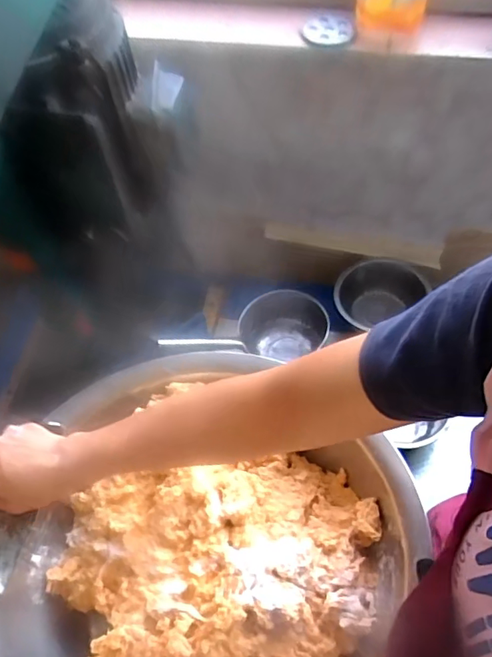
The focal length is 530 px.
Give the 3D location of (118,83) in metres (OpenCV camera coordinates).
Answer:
(-0.151, -0.289, 0.696)

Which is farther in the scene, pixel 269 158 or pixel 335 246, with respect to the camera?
pixel 335 246

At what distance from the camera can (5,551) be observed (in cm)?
48.8

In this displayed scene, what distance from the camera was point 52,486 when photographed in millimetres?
472

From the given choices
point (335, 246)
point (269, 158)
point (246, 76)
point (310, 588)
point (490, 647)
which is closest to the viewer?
point (490, 647)

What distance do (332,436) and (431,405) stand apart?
0.11 metres

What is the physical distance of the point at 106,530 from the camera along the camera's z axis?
564 mm

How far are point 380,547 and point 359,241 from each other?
652mm

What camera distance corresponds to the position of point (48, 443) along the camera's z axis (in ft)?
1.60

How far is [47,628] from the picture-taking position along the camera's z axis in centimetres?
54.8

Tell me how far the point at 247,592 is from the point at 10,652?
0.24m

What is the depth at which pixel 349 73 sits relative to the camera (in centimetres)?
84.2

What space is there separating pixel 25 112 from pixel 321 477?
51.0cm

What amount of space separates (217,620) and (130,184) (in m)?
0.58

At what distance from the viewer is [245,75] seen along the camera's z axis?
2.739 feet

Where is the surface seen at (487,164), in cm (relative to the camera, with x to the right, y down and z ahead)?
(40.6, -27.1, 90.1)

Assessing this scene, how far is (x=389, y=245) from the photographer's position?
1037 mm

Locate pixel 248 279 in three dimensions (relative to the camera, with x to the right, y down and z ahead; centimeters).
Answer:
(0.8, -9.4, 110.0)

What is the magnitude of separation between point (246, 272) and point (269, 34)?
41.9cm

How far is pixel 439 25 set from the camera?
2.739 ft

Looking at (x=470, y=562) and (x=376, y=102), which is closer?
(x=470, y=562)

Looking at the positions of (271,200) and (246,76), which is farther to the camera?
(271,200)

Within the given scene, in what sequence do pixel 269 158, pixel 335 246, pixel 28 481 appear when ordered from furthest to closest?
1. pixel 335 246
2. pixel 269 158
3. pixel 28 481
